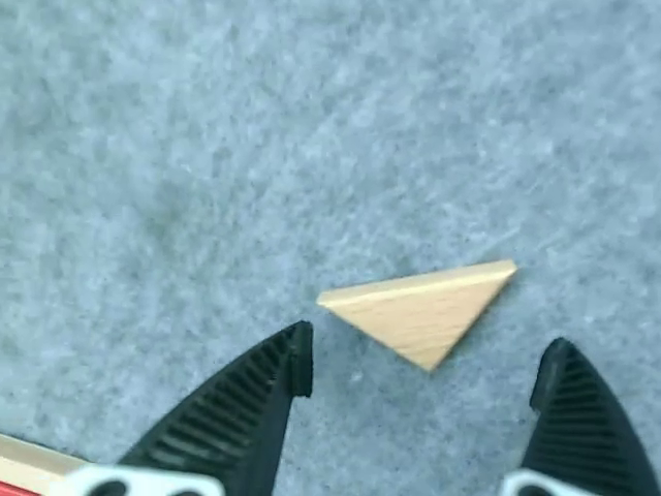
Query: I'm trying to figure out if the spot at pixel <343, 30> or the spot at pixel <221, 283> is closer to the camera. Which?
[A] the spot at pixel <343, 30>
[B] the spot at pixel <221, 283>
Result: A
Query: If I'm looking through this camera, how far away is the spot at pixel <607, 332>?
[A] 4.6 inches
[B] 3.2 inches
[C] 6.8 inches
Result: A
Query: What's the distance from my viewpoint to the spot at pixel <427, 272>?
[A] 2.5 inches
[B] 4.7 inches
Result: B
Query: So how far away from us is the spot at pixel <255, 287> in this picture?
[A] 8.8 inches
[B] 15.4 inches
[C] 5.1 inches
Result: C
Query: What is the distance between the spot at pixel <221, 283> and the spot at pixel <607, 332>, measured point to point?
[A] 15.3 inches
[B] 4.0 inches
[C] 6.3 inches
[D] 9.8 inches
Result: B
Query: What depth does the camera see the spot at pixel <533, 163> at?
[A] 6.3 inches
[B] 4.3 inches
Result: B
